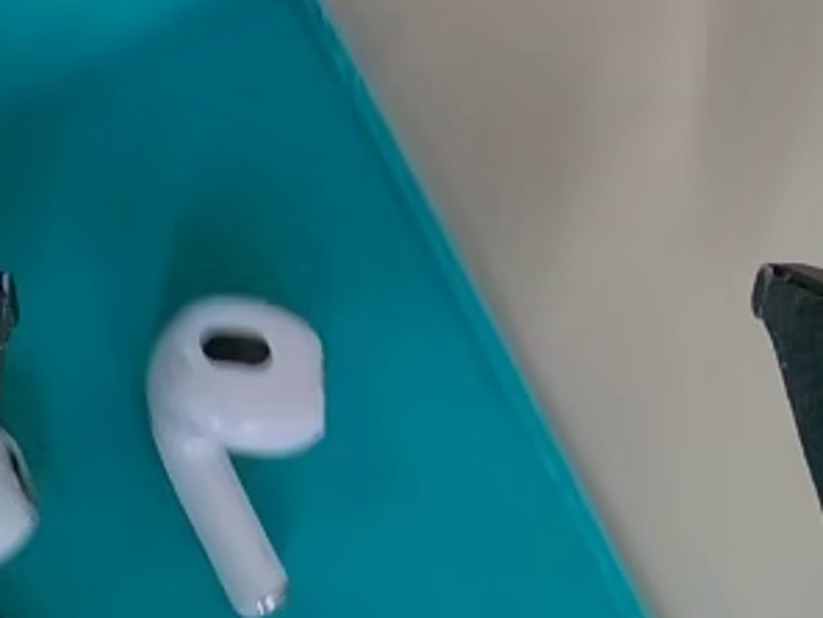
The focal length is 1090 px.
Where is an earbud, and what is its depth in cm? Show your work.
Position in the image: (236, 383)
Endpoints: (235, 300), (235, 611)
Size in the image = 611 - 300 = 311 px
True size ≈ 3.6 cm
Distance = focal length * true size / size in the image = 1090 * 3.6 / 311 = 12.6 cm
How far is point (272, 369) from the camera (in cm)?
11.9
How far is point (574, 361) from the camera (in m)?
0.130
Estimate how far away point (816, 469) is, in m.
0.093
